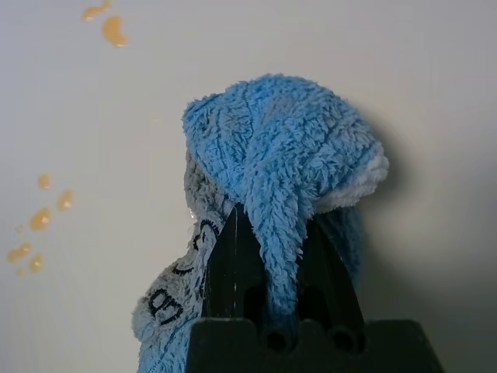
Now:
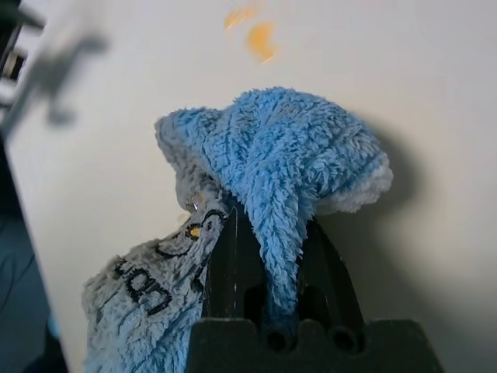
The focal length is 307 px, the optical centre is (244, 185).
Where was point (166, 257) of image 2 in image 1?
moved
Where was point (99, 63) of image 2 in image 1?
out of view
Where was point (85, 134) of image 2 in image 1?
out of view
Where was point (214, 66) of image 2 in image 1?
[60, 57]
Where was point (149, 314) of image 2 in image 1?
moved
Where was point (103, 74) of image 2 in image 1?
out of view
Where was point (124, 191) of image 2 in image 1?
out of view
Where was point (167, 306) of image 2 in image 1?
moved
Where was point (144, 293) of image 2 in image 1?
moved
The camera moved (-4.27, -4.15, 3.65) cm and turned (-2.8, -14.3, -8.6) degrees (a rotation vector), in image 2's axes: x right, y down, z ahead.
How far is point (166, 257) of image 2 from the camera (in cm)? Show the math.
Match in image 1: it moved, so can't triangulate
Depth ≈ 12.9 cm
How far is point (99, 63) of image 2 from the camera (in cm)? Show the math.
Match in image 1: out of view, so can't triangulate
Depth ≈ 33.6 cm
